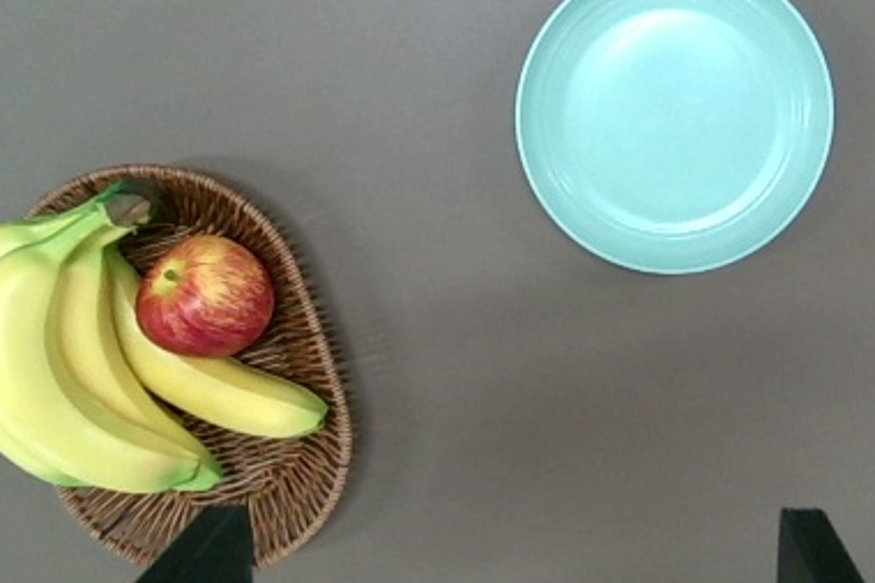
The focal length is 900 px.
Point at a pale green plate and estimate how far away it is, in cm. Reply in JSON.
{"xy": [678, 111], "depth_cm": 57.3}
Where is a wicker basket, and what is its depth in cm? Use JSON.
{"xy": [300, 457], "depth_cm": 59.0}
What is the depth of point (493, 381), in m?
0.601
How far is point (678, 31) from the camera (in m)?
0.567
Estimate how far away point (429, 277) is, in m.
0.592
